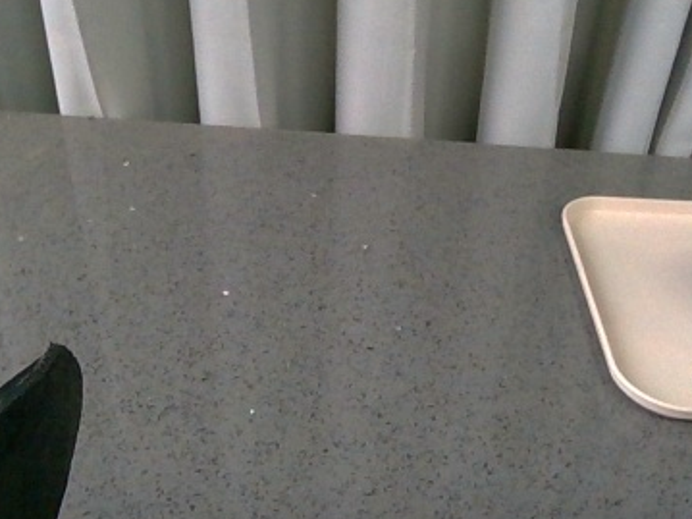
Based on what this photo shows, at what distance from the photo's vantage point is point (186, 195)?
609mm

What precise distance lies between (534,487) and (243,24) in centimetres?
43.7

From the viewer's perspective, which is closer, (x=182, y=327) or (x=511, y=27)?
(x=182, y=327)

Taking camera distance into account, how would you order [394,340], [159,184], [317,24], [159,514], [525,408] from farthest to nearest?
[317,24] > [159,184] > [394,340] > [525,408] > [159,514]

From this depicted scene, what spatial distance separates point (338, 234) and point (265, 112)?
19.4 centimetres

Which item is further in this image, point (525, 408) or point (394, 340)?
point (394, 340)

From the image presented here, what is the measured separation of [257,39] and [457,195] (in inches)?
8.53

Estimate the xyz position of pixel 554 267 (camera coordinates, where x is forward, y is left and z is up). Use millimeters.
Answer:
(539, -144, -5)

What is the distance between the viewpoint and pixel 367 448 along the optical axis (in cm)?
39.6

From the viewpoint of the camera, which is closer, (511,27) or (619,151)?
(511,27)

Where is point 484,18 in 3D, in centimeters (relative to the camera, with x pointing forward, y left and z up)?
(65.8, -12.0, 20.9)

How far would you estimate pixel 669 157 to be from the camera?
694mm

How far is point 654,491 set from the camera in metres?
0.382

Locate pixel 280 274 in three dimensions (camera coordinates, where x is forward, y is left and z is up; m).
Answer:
(0.520, 0.044, -0.010)

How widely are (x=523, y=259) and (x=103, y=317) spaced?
0.938 feet

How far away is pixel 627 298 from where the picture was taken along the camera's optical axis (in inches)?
20.14

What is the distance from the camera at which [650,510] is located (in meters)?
0.372

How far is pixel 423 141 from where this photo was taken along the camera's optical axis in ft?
2.329

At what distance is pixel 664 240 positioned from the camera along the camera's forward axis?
572 mm

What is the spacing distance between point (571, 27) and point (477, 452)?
39.0 cm

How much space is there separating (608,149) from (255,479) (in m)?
0.481

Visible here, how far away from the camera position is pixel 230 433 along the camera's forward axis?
40.1cm

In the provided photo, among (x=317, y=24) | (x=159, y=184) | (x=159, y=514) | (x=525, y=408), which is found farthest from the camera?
(x=317, y=24)
